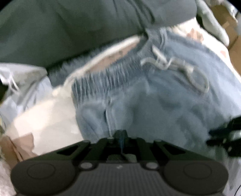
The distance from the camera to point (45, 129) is 14.1 cm.
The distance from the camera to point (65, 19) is 15.6 cm.
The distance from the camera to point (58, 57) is 21.7 cm.
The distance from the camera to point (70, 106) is 17.4 cm.
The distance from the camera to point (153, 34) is 26.4 cm.
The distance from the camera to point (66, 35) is 18.6 cm.
